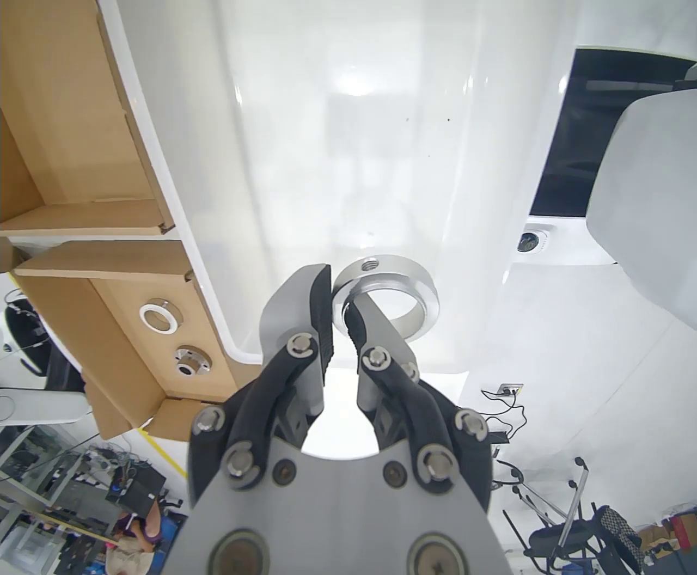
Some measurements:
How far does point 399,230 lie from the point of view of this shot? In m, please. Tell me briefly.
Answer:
0.238 metres or so.
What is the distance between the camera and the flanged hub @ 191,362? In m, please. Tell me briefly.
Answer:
About 0.365 metres from the camera.
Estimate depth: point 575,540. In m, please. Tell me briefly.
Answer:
I'd estimate 1.737 metres.
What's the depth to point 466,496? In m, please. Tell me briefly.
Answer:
Looks like 0.054 metres.
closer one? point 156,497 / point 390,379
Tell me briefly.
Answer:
Point 390,379 is closer.
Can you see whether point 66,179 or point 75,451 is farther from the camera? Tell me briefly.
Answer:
Point 75,451, it's more distant.
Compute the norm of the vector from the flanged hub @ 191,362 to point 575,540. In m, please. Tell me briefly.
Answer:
My estimate is 3.070 metres.
